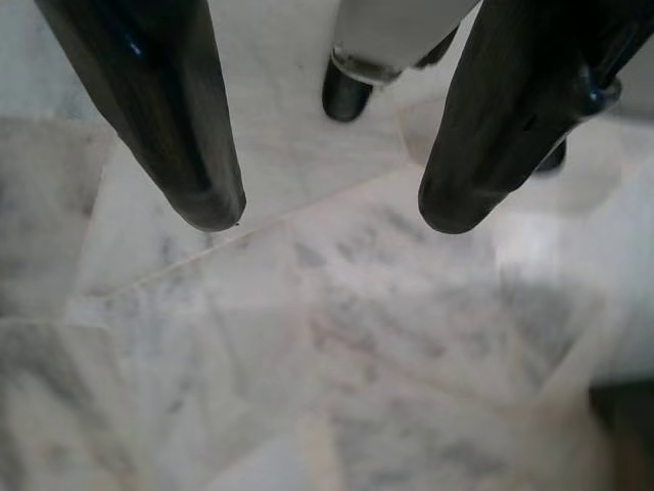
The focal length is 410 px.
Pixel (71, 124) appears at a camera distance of 599 mm.
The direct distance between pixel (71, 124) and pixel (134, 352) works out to 369 mm.
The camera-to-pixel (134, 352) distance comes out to 645 mm.
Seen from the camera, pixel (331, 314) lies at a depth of 641 mm.
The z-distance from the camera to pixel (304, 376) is 650 mm.
